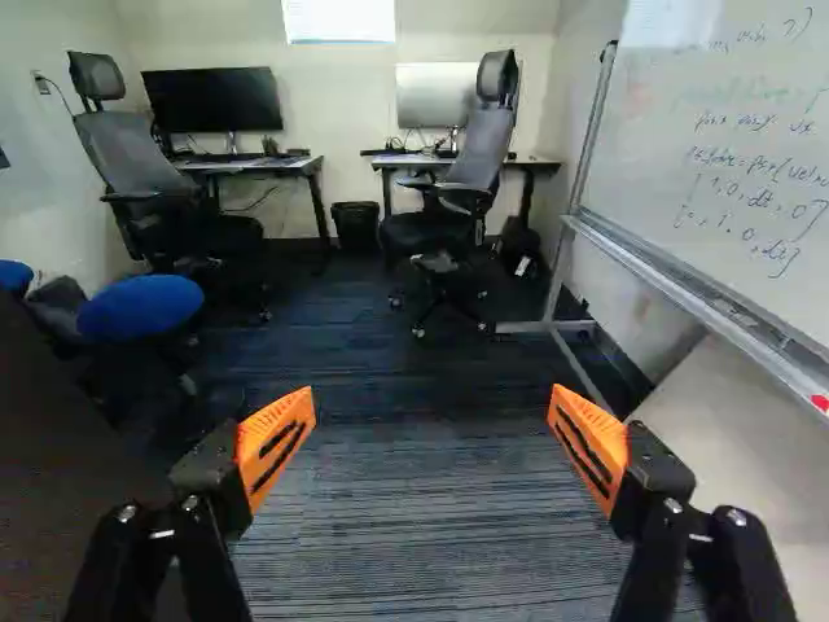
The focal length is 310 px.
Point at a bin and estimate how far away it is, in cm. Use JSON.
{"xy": [354, 226], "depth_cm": 248.5}
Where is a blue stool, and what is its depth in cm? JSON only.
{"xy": [139, 306], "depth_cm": 85.8}
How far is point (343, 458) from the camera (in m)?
1.12
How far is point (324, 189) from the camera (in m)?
2.52
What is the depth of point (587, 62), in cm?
168.2
